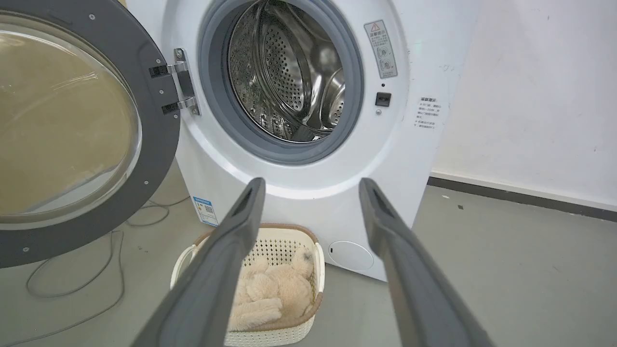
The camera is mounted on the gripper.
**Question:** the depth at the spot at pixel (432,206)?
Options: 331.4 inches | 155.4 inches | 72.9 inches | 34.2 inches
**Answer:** 34.2 inches

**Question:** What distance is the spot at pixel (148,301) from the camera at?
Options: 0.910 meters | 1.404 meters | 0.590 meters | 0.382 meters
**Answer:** 0.590 meters

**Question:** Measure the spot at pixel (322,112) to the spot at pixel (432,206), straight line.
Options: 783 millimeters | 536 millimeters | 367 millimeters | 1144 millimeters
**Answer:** 536 millimeters

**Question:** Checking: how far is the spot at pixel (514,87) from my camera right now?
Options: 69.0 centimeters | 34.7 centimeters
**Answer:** 69.0 centimeters

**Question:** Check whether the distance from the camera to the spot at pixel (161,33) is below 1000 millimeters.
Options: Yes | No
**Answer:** Yes

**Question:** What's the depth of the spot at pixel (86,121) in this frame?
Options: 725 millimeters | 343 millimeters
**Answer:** 343 millimeters

